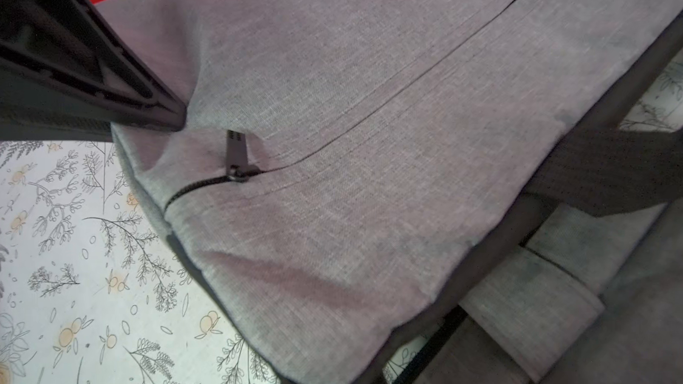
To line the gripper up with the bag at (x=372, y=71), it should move 1.8 centimeters to the right and 8.0 centimeters up.
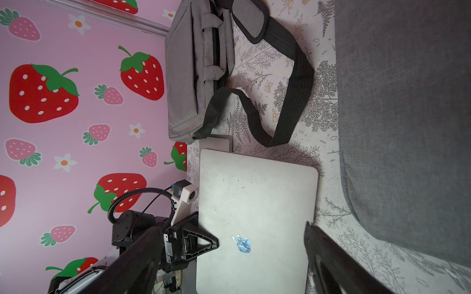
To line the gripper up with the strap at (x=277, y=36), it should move 7.5 centimeters to the right and 11.7 centimeters up.
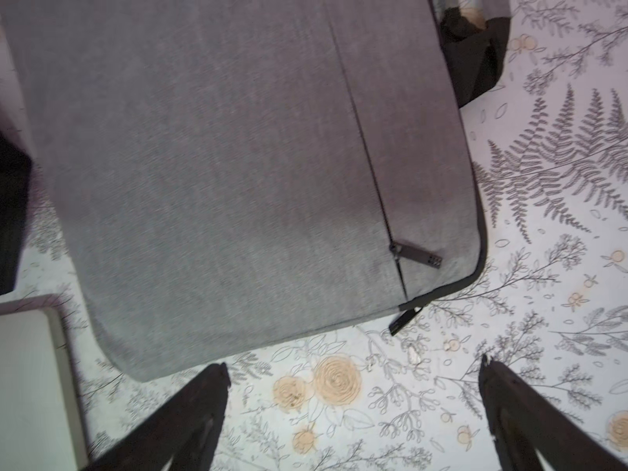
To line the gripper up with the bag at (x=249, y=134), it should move 7.1 centimeters to the left and 6.3 centimeters up.
